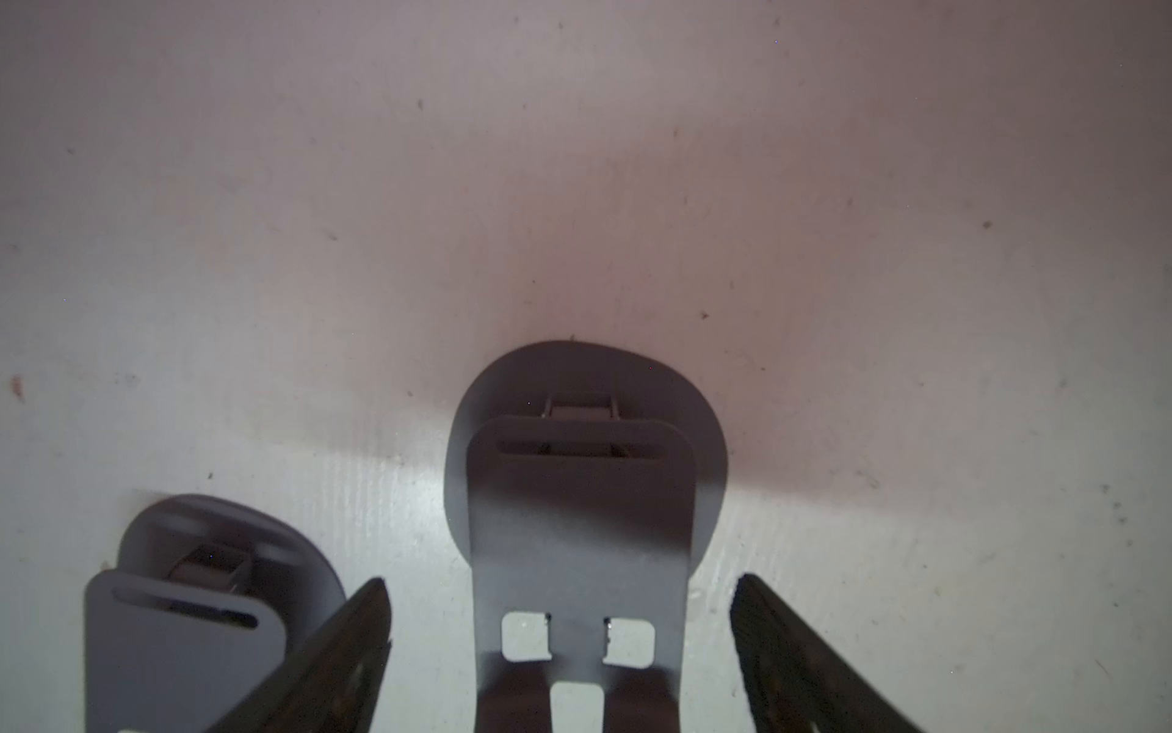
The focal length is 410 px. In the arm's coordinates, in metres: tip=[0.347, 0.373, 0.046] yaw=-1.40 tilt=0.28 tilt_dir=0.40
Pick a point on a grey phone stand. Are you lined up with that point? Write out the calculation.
Grey phone stand: pixel (600, 553)
Where the gripper would land: (568, 600)
Gap right in the picture ≈ 0.007 m
Gap up in the picture ≈ 0.013 m
Picture right, in the arm's axes = (cos(yaw), sin(yaw)) = (cos(-1.40), sin(-1.40)) = (0.170, -0.985)
Picture up, in the arm's axes = (-sin(yaw), cos(yaw)) = (0.985, 0.170)
Move = gap right · picture right + gap up · picture up = 0.007 · (0.170, -0.985) + 0.013 · (0.985, 0.170) = (0.014, -0.005) m
New position = tip + move = (0.347, 0.373) + (0.014, -0.005) = (0.361, 0.368) m
Length of the move = √(0.014² + (-0.005)²) = 0.015 m
Lined up (within 0.02 m)? 0.015 < 0.02, so yes
